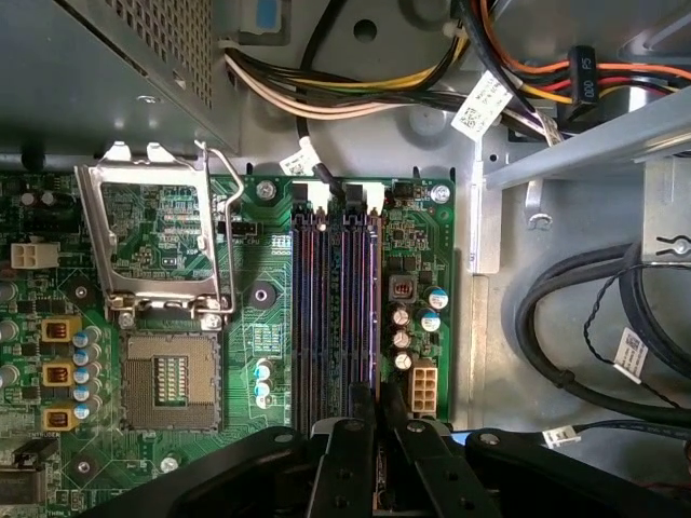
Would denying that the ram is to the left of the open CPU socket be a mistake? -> no
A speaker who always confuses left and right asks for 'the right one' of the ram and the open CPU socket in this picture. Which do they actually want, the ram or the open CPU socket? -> the open CPU socket
